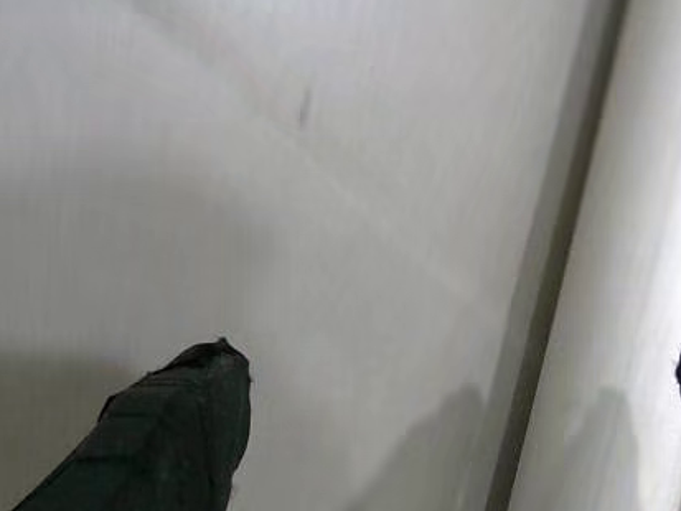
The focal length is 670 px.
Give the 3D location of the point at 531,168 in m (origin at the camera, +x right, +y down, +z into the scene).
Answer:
(0.053, -0.024, 0.181)

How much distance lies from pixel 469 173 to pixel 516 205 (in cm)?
1.8

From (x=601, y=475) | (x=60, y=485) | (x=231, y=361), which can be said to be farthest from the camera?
(x=601, y=475)

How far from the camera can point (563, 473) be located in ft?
0.508

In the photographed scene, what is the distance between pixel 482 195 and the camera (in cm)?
17.5

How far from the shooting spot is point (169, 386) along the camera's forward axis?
86mm

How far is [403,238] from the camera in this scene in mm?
165

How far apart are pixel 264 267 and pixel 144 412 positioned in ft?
0.232

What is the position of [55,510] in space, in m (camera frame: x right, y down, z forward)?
(-0.027, 0.025, 0.066)

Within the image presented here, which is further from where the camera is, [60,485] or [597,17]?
[597,17]

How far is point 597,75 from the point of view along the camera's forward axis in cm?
18.7

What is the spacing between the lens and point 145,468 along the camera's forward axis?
2.81 inches

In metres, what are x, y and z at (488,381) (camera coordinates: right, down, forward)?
(0.041, 0.035, 0.181)

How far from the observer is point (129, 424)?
0.077 meters

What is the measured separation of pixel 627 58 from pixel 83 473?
162mm

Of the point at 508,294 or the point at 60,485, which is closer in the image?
the point at 60,485

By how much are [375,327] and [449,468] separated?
1.91 inches

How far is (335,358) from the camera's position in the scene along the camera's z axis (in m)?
0.161

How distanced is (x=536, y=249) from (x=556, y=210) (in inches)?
0.51

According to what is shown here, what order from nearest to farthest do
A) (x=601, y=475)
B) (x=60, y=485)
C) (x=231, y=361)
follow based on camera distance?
(x=60, y=485) → (x=231, y=361) → (x=601, y=475)

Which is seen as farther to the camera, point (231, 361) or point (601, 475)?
point (601, 475)

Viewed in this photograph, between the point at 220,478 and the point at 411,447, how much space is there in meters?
0.089

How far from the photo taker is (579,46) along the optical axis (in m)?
0.185
